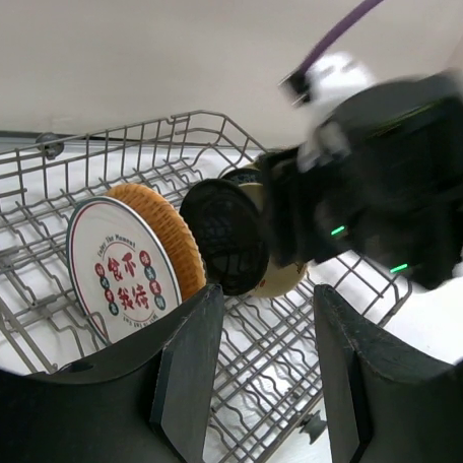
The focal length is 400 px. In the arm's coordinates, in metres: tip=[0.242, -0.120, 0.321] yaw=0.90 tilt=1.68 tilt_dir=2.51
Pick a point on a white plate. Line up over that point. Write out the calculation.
White plate: at (122, 274)
Spot straight below the gripper: below the picture
Offset right in the picture ≈ -0.086 m
Offset up in the picture ≈ 0.166 m
Picture right, in the arm's axes = (cos(yaw), sin(yaw)) = (cos(0.90), sin(0.90)) = (0.622, 0.783)
Picture up, in the arm's axes = (-sin(yaw), cos(yaw)) = (-0.783, 0.622)
Move = offset right × picture right + offset up × picture up = -0.086 × (0.622, 0.783) + 0.166 × (-0.783, 0.622) = (-0.183, 0.036) m
New position = tip + move = (0.242, -0.120) + (-0.183, 0.036) = (0.059, -0.084) m
Length of the move = √((-0.183)² + 0.036²) = 0.187 m
Lined up before moving (within 0.02 m)? 0.187 ≥ 0.02, so no
